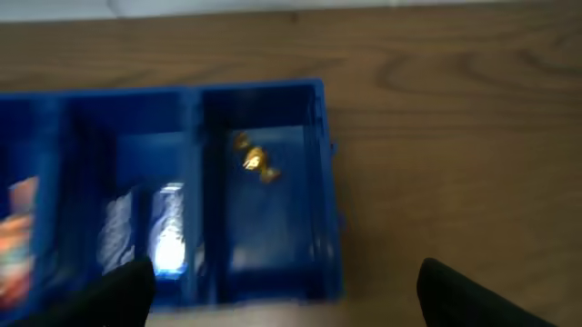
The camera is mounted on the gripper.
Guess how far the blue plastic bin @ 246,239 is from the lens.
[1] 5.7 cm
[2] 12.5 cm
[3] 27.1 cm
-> 3
